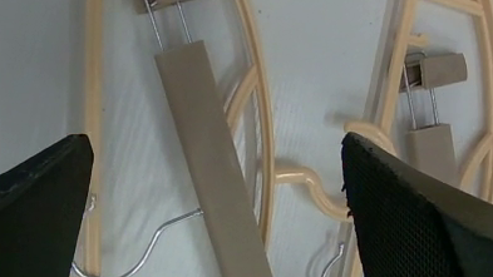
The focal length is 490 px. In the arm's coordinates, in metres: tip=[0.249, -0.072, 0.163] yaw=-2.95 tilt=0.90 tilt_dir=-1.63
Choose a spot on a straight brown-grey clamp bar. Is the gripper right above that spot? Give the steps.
Straight brown-grey clamp bar: at (186, 73)
Going straight down, the gripper lands at: (141, 114)
Error right in the picture ≈ 0.022 m
Error up in the picture ≈ 0.023 m
Picture right, in the arm's axes = (cos(yaw), sin(yaw)) = (cos(-2.95), sin(-2.95)) = (-0.982, -0.190)
Picture up, in the arm's axes = (-sin(yaw), cos(yaw)) = (0.190, -0.982)
Move = error right × picture right + error up × picture up = 0.022 × (-0.982, -0.190) + 0.023 × (0.190, -0.982) = (-0.017, -0.027) m
Goal = tip + move = (0.249, -0.072) + (-0.017, -0.027) = (0.232, -0.099) m
Length of the move = √((-0.017)² + (-0.027)²) = 0.032 m
Lined up (within 0.02 m)? 0.032 ≥ 0.02, so no
